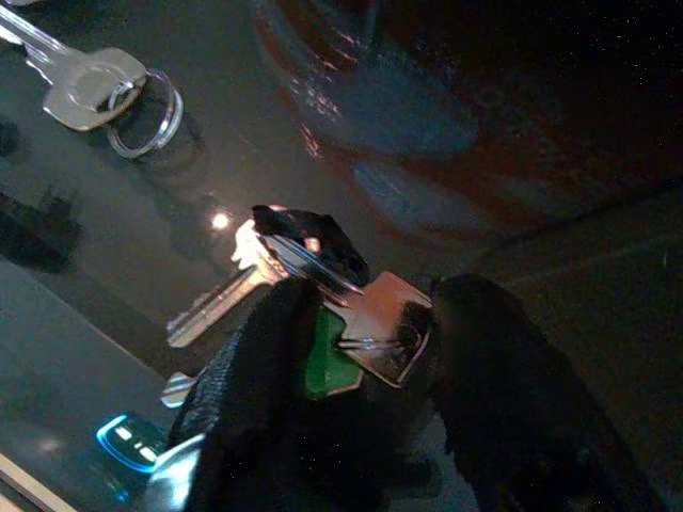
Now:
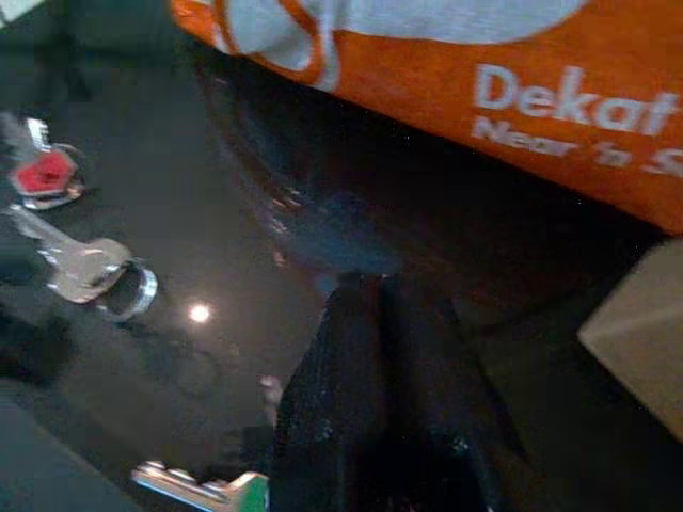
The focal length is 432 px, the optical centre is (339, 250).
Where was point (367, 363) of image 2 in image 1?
on the gripper
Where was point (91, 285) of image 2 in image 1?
[95, 109]
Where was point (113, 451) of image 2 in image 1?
[139, 320]
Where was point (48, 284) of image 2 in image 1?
[40, 109]
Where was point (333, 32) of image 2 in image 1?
out of view
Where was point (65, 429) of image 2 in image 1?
[77, 290]
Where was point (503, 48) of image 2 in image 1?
out of view
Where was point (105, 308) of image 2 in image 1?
[115, 139]
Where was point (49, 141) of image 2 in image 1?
out of view
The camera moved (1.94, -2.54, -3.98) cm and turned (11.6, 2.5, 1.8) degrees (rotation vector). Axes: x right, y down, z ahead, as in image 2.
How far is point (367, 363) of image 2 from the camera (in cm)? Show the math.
In image 1: it moves with the camera, so can't triangulate
Depth ≈ 6.6 cm
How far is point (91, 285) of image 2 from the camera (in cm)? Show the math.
In image 1: (95, 109)
Lens distortion: small
With the camera's turn undone = (95, 109) rotated by (-11.6, -2.5, -1.8) degrees = (78, 206)
Shift in y = 206 - 285 = -79 px
Pixels from centre = 206 - 250 = -44 px
Depth = (focal length · move down - pixels from centre · move ahead) / shift = (432 · (-2.54) - (-44) · (-3.98)) / (-79) = (-1097.28 - 175.12) / (-79) = -1272.4 / (-79) = 16.1 cm
